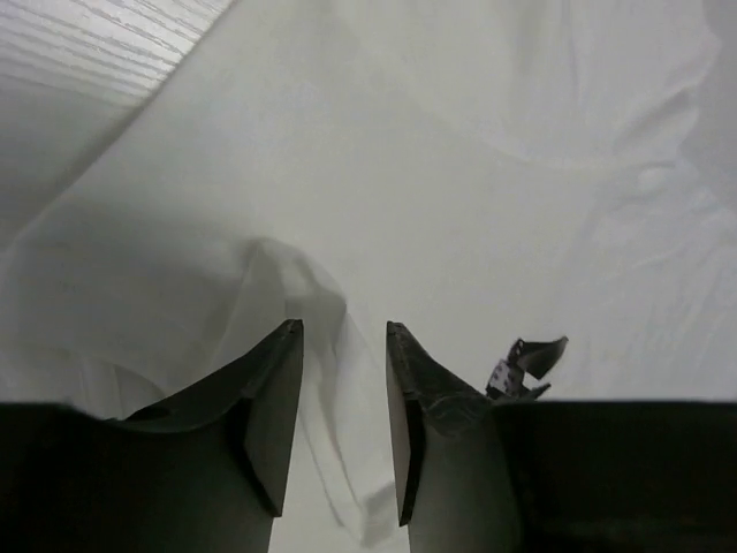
Which object has the greater depth, pixel (717, 128) or pixel (382, 106)?
The more distant is pixel (717, 128).
Could you work out the distance between pixel (51, 141) and pixel (309, 356) in mm?
They're about 117 millimeters apart.
How far into the scene is pixel (129, 351), counting from the camera in mm?
Its depth is about 155 millimeters.
Relative to pixel (51, 283), how far back does pixel (136, 402) sit in mm?
Approximately 25 millimeters.
